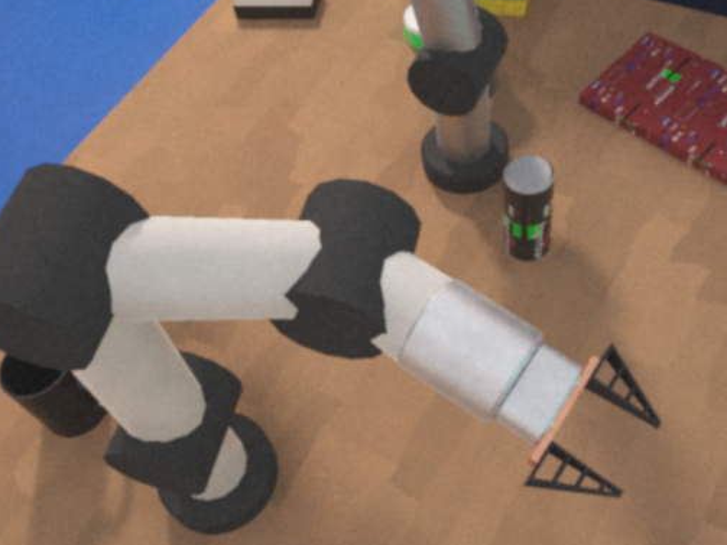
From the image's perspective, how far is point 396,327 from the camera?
561 mm

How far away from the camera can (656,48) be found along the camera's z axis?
1.08 metres

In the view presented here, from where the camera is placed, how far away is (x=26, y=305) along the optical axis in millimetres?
471

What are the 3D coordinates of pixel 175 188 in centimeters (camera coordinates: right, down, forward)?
(-25.1, -11.2, 109.9)

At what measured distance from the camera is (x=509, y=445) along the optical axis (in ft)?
2.74

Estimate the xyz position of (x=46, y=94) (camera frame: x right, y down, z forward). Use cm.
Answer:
(-88.3, -49.6, 229.5)

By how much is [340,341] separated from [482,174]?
459 millimetres

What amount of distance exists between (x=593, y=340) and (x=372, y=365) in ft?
0.79

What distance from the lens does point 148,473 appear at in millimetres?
721

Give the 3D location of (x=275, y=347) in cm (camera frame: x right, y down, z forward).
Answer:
(-10.0, 8.6, 94.1)

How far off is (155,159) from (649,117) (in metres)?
0.66

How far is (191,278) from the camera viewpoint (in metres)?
0.53

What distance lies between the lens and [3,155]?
2185 mm

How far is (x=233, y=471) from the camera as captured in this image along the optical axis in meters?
0.80

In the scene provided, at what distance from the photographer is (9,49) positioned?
2432 mm
